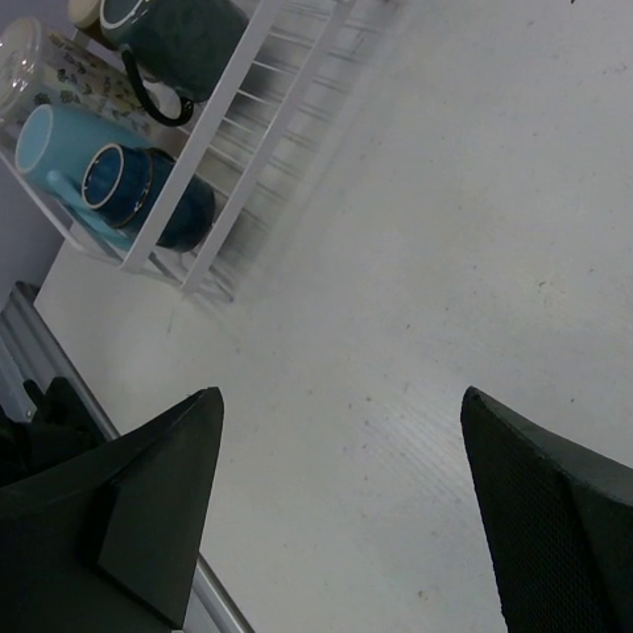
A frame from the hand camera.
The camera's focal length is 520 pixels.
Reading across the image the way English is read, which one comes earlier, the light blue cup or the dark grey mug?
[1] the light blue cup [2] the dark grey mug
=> 1
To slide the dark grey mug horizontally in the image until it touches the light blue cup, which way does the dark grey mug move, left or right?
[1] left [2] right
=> 1
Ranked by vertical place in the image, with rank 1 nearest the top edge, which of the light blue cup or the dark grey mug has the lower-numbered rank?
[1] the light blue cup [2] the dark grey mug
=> 2
